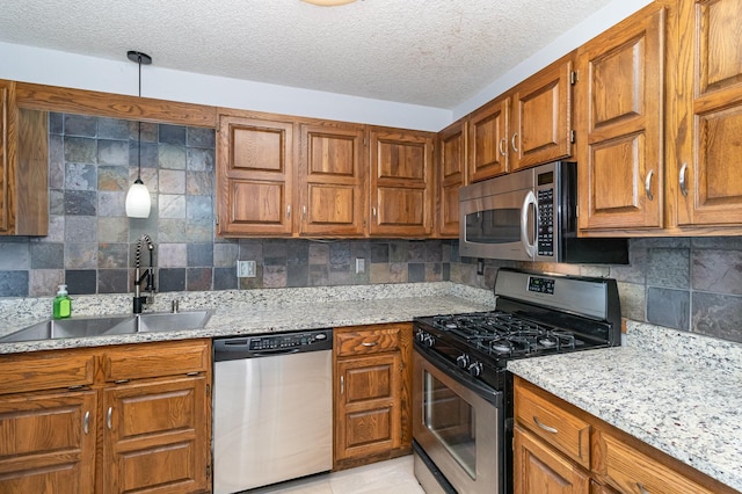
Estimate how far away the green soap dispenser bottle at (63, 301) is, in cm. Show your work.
Endpoints: (62, 284), (62, 319)
Physical size: about 20.6 cm
Size in the image = 319 - 284 = 35 px
Focal length: about 350 px
Depth = focal length * physical size / size in the image = 350 * 20.6 / 35 = 206.0 cm
